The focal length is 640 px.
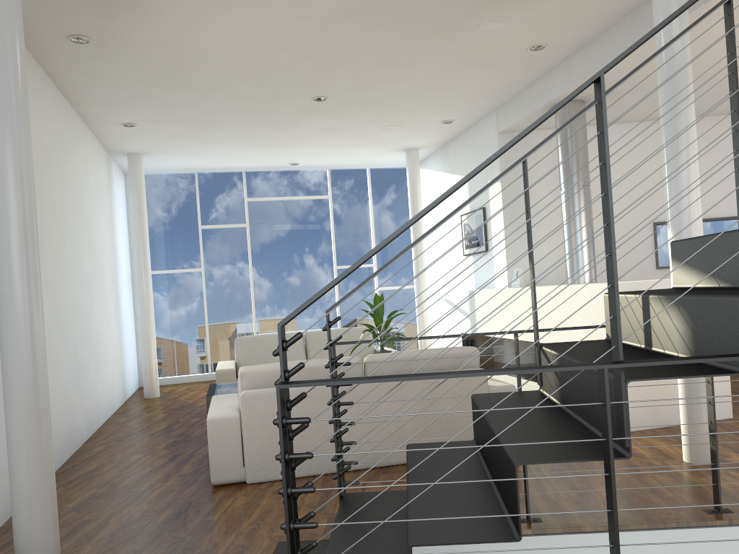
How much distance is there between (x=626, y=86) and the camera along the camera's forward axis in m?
4.47

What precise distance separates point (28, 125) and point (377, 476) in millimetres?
2112

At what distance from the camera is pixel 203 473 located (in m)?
3.36

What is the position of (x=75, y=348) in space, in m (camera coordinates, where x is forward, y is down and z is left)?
(4.29, 0.36, 1.97)

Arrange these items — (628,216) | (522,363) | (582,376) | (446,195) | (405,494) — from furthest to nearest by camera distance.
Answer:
(628,216) → (522,363) → (405,494) → (582,376) → (446,195)

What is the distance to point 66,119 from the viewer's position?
4508 mm

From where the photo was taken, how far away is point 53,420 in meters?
3.64

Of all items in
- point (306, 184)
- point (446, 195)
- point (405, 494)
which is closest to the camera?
point (446, 195)

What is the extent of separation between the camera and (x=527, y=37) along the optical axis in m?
3.98

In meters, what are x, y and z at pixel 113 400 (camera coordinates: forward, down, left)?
(5.56, 0.93, 2.22)

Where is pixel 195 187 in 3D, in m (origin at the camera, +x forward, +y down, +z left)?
(7.38, -1.22, 2.00)

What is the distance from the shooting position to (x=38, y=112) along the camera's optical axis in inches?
149

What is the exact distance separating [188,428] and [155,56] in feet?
8.26

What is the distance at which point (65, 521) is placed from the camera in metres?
2.74

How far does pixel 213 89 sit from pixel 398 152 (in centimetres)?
288

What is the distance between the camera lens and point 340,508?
2.17 meters

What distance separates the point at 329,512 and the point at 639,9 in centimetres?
321

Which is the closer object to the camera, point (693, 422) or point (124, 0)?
point (693, 422)

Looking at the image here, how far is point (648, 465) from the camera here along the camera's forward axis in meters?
2.96

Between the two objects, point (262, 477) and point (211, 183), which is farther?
point (211, 183)

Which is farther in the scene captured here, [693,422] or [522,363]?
[522,363]

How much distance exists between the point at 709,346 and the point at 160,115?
4610mm

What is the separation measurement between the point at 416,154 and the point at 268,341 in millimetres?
2636
